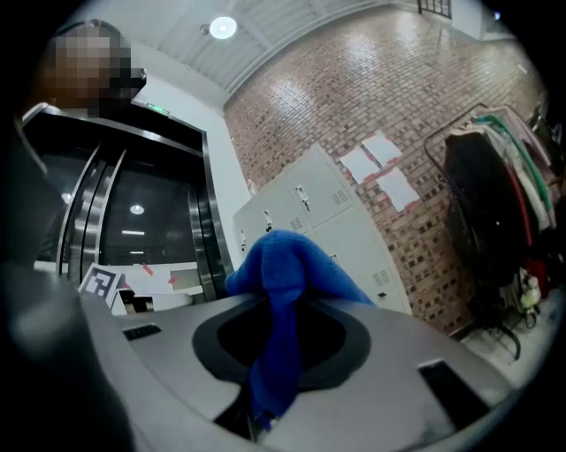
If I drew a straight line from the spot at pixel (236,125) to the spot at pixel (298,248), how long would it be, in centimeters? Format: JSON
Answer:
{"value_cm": 286.7}
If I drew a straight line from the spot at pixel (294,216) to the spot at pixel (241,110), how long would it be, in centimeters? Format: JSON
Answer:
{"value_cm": 267.5}
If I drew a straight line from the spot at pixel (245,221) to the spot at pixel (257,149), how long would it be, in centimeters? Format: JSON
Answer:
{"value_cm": 116.9}
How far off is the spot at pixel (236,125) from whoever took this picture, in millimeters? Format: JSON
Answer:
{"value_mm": 2085}
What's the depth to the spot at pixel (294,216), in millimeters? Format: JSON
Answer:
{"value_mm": 793}
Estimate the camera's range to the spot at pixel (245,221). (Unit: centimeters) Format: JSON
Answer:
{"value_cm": 102.3}
